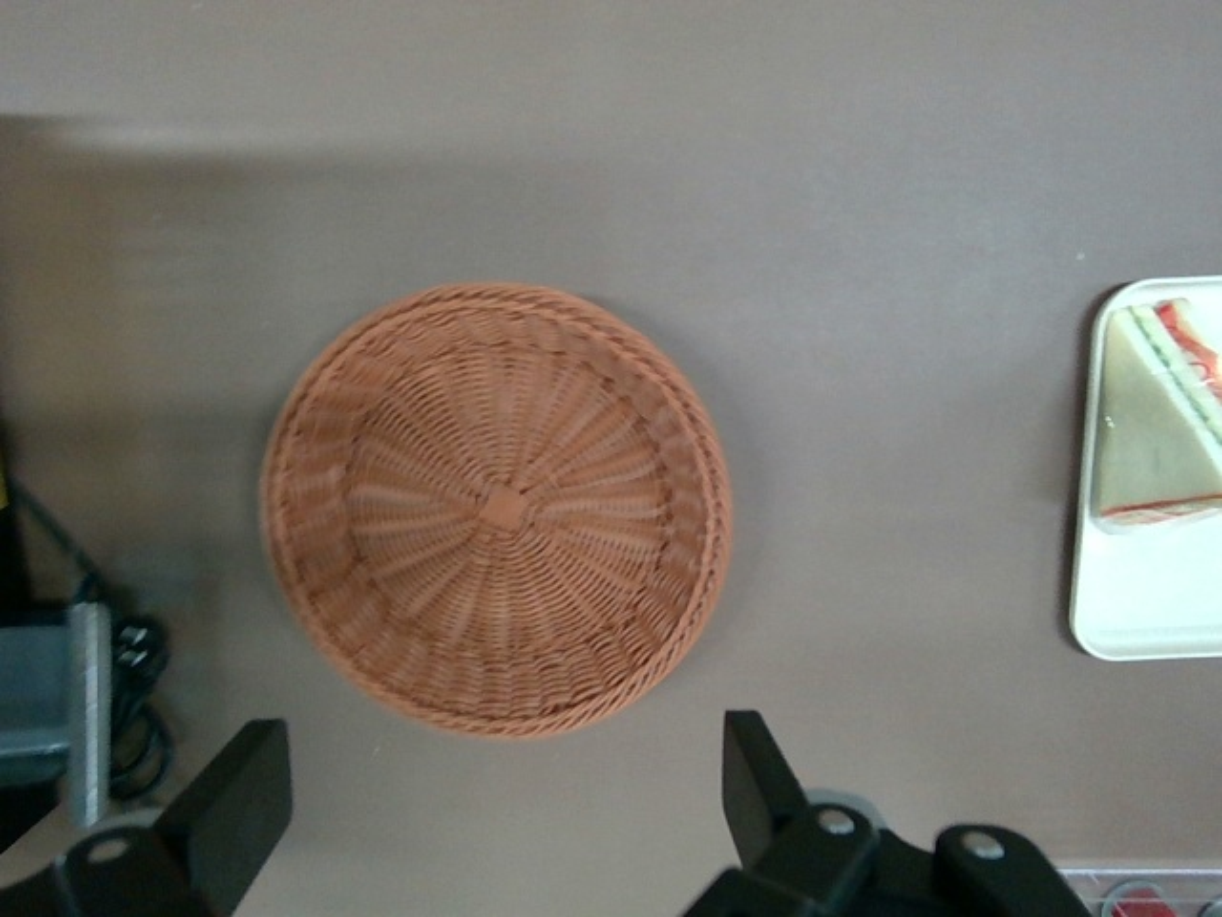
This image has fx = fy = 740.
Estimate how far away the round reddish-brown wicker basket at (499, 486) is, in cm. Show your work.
Actual span ≈ 29.2 cm
Edges: (333, 344), (664, 675)
Span in the image = sqrt((664 - 333)^2 + (675 - 344)^2) = 468 px
Depth = focal length * actual span / span in the image = 740 * 29.2 / 468 = 46.2 cm
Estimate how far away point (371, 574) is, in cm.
51.0
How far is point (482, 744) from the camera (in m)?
0.552
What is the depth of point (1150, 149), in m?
0.472
